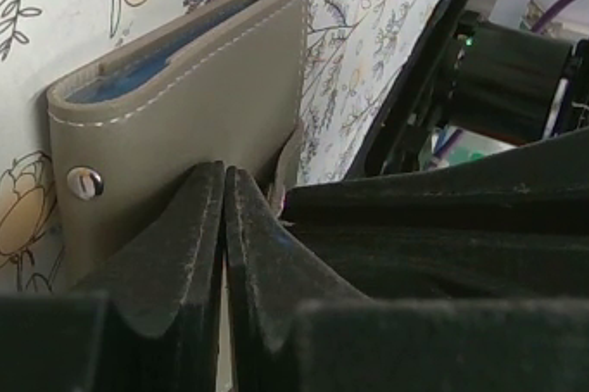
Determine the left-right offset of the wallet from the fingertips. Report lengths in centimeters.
That's 0.4 cm left.
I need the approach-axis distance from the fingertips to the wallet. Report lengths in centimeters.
Something like 0.6 cm.
